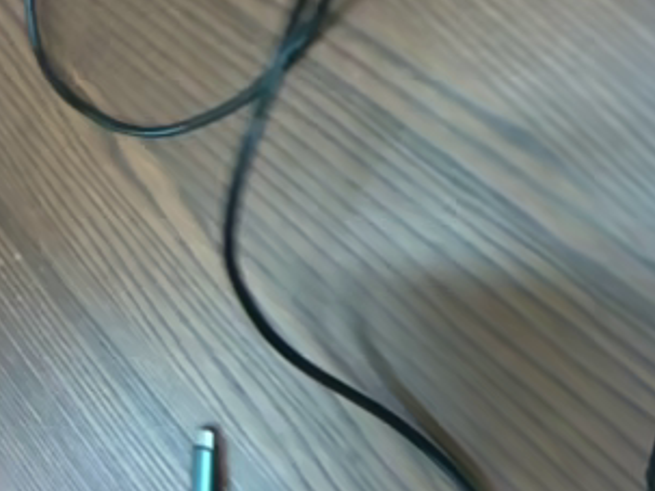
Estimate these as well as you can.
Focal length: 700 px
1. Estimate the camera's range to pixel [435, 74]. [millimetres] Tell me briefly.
It's about 276 mm away.
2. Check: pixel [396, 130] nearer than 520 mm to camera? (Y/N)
Y.
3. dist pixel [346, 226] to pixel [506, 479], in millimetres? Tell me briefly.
approx 115 mm
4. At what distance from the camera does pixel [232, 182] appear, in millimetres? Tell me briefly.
It's 302 mm away.
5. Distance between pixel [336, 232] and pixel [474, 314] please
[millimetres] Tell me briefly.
The distance is about 64 mm.
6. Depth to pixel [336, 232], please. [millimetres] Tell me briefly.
Close to 290 mm.
